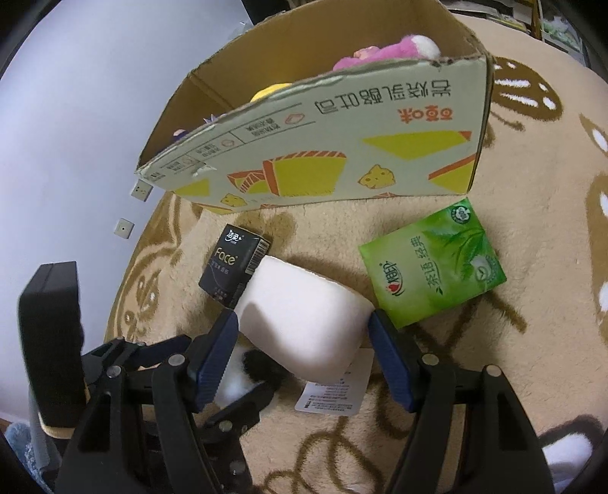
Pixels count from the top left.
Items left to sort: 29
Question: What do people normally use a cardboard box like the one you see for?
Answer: It's normally used for packing, storing or carrying things.

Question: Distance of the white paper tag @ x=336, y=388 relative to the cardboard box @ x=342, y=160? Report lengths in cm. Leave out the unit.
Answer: 13.2

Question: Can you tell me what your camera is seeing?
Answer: My gripper is around a pale object above a tan and brown patterned soft surface, with a green pack, a small dark pack and an open cardboard box nearby.

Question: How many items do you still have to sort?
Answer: 29 items

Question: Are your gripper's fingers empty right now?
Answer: No, they're not.

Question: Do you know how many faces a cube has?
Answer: Six faces

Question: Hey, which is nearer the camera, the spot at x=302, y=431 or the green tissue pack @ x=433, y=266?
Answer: green tissue pack @ x=433, y=266

